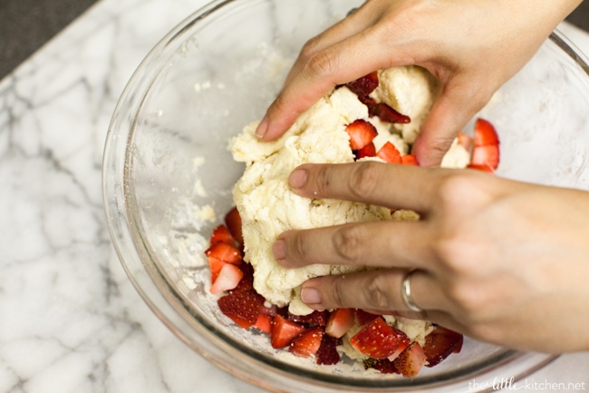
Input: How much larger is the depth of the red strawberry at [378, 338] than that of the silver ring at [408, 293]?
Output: 61 mm
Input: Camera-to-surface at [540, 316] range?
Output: 340 mm
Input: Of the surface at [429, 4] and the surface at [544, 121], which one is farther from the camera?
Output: the surface at [544, 121]
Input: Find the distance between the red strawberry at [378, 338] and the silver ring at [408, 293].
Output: 69 mm
